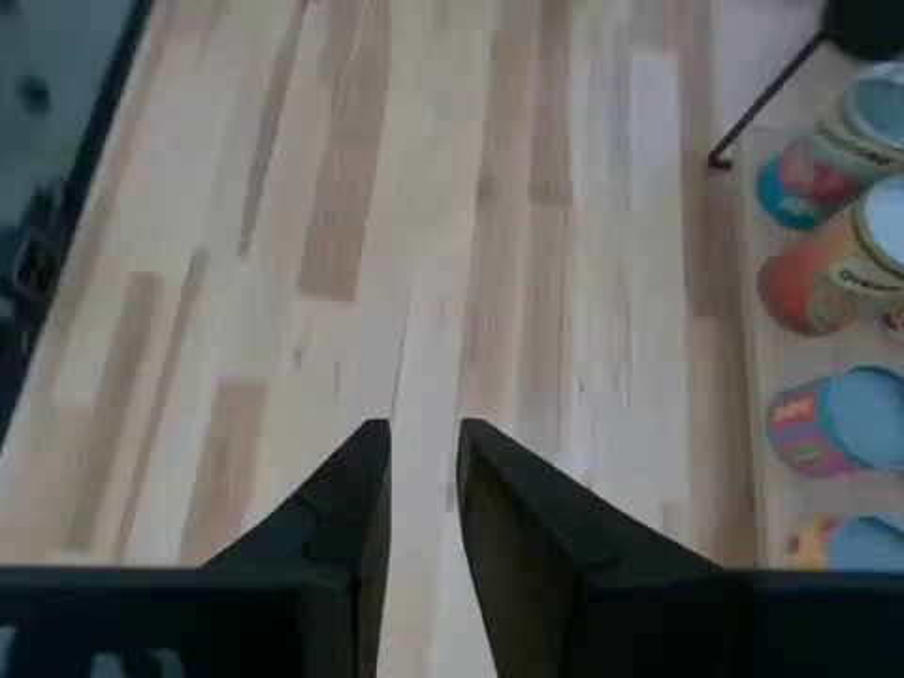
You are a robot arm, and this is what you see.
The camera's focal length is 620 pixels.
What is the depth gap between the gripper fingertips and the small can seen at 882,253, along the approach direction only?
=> about 24.8 centimeters
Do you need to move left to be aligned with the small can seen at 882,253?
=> no
